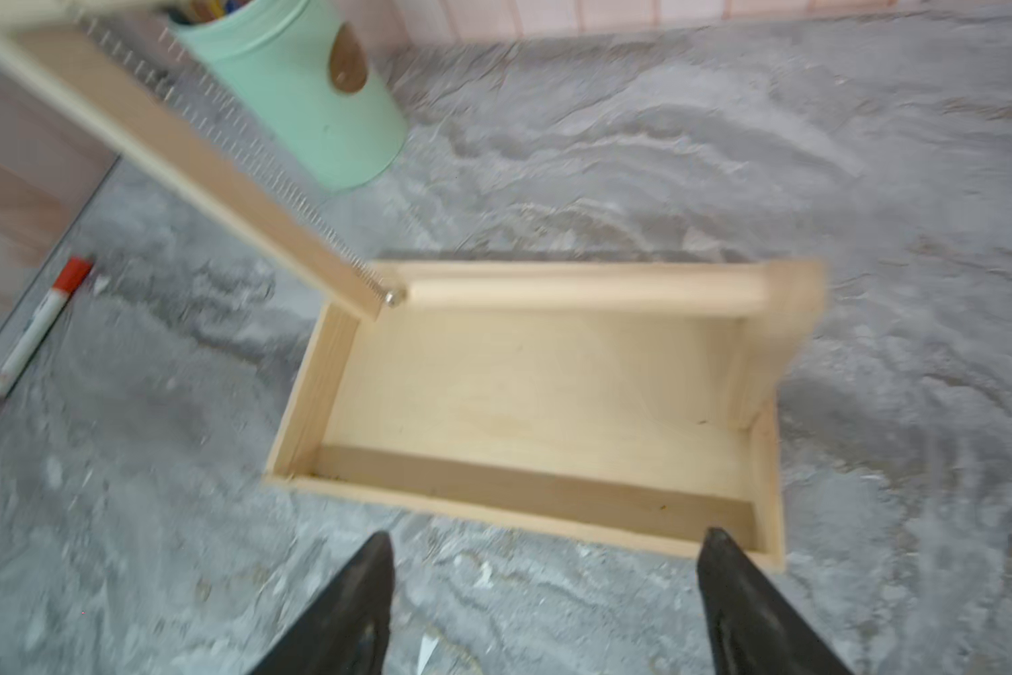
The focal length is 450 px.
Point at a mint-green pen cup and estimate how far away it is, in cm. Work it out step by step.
Pixel: (274, 52)
Edges: (257, 116), (344, 29)
Span in the image = √((344 - 257)² + (116 - 29)²) = 123 px
Actual span ≈ 9.5 cm
Distance = focal length × actual span / span in the image = 450 × 9.5 / 123 = 34.8 cm
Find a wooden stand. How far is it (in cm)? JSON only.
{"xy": [552, 396], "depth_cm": 30.4}
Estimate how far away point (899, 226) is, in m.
0.297
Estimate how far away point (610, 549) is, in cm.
26.0
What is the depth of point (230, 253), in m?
0.447
